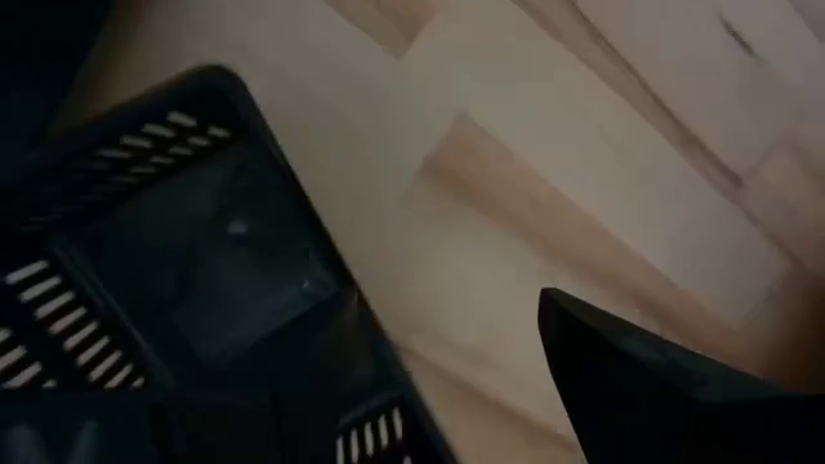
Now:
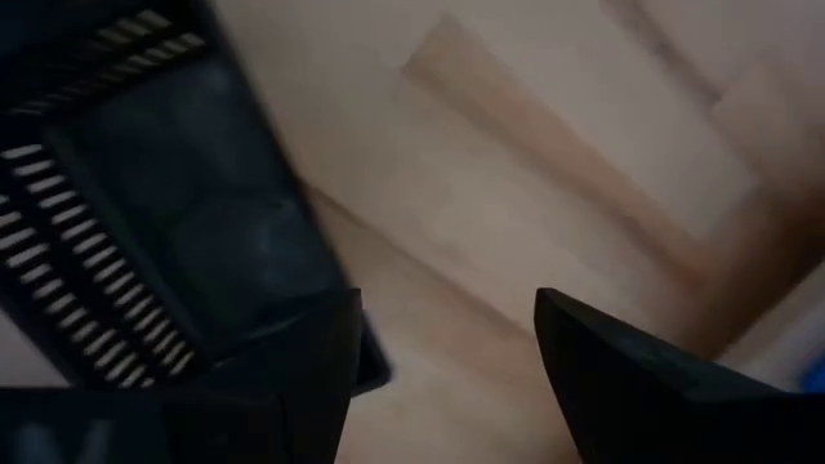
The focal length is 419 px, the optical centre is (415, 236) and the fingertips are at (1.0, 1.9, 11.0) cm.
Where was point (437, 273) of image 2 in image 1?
[461, 380]
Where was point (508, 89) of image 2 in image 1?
[527, 184]
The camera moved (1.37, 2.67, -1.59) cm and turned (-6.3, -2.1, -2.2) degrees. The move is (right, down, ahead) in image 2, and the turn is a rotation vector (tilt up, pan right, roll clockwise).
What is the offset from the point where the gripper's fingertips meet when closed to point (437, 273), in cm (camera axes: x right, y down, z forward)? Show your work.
Same point in image 1: (461, 380)
Lens distortion: small
Corrected for the turn = (461, 380) rotated by (6.3, 2.1, 2.2) degrees = (470, 333)
Parallax in y = 333 - 273 = 60 px
Pixels from centre = 333 - 236 = 97 px
Depth = (focal length * move down - pixels from centre * move ahead) / parallax = (419 * 2.67 - 97 * (-1.59)) / 60 = (1118.73 - (-154.23)) / 60 = 1272.96 / 60 = 21.2 cm
Right of the camera = (x - centre x) * depth / focal length = (437 - 415) * 21.2 / 419 = 1.1 cm
Down from the camera = (y - centre y) * depth / focal length = (273 - 236) * 21.2 / 419 = 1.9 cm
Offset = (right, down, depth) - fingertips = (1.1, 1.9, 21.2) - (1.0, 1.9, 11.0) = (0.1, 0.0, 10.2) cm
Between the fingers? no
